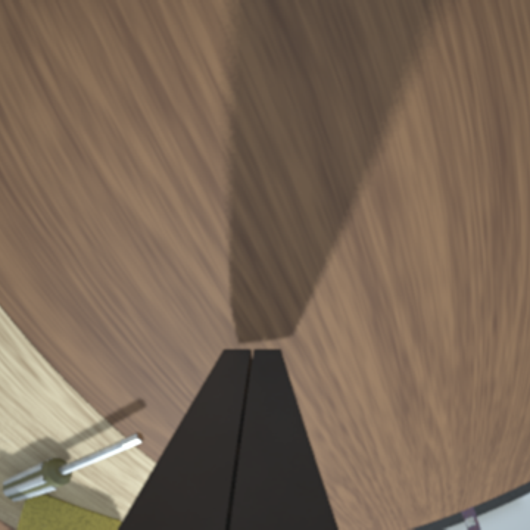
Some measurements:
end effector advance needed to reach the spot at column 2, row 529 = 18mm
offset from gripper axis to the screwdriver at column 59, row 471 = 97mm to the left and 75mm down
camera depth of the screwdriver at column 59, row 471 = 137mm
